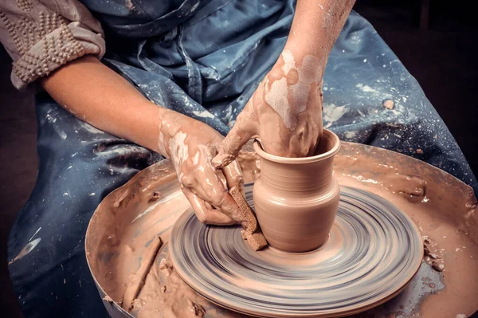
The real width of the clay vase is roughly 9.6 centimeters.
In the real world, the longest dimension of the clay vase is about 14.4 centimeters.
